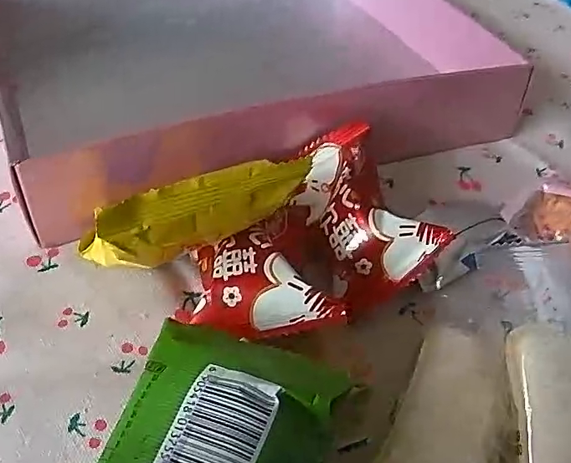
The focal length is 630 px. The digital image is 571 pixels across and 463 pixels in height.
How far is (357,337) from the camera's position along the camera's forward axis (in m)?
0.220

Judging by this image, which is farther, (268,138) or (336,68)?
(336,68)

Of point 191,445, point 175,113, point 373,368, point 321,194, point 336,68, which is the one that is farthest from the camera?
point 336,68

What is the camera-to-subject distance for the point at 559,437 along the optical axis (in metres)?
0.160

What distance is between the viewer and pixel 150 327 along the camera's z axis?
0.215 meters

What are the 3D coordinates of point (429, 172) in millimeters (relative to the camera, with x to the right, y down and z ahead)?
(69, -29, 293)

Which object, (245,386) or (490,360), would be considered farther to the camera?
(490,360)

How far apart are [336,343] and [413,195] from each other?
3.79 inches

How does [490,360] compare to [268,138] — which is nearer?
[490,360]

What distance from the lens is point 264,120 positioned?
0.246m

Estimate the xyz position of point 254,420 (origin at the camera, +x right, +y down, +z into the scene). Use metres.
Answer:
(-0.006, 0.041, 0.132)

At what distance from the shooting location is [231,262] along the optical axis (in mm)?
189

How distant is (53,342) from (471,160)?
0.698 ft

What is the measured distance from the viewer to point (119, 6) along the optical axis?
0.366m

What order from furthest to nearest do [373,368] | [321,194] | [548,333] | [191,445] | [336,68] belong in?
[336,68] > [321,194] > [373,368] > [548,333] > [191,445]

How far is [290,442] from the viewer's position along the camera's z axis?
13.5cm

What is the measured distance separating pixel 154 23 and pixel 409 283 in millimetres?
251

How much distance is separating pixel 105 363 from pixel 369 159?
0.128 m

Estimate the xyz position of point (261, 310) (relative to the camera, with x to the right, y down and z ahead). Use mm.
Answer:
(-7, 23, 182)

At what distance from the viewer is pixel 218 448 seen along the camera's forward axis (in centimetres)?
12.9

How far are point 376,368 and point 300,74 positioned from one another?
19.2cm

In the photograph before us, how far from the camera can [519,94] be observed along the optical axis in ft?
0.987

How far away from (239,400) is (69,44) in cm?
29.6
